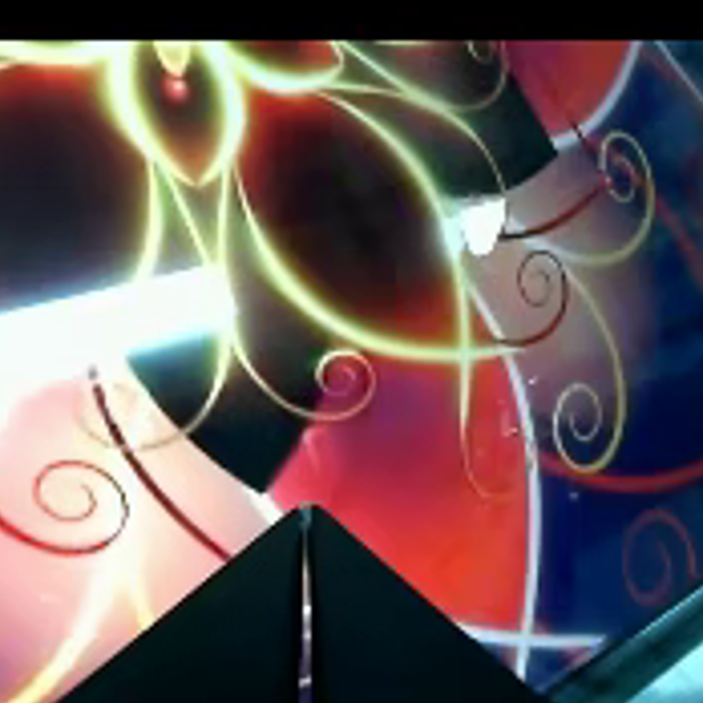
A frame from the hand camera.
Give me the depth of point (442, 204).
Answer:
Estimated at 0.643 m.
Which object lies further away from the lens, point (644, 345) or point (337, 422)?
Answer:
Point (644, 345) is further away.
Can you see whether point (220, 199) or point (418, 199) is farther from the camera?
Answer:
Point (418, 199) is further away.
